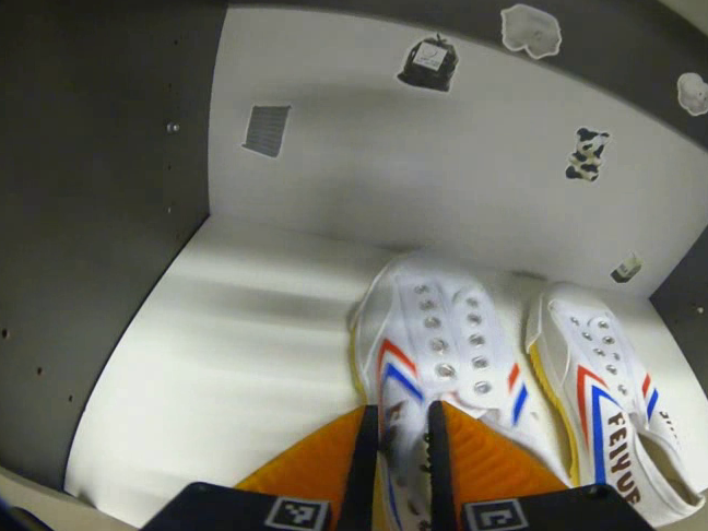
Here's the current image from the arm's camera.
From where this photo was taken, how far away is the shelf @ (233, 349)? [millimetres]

189 mm

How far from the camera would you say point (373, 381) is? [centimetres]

16.2 cm

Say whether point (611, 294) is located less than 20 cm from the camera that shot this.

no

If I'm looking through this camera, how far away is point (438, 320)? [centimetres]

18.4 cm

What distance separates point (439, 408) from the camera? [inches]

5.0 in

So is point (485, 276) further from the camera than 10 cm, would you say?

yes

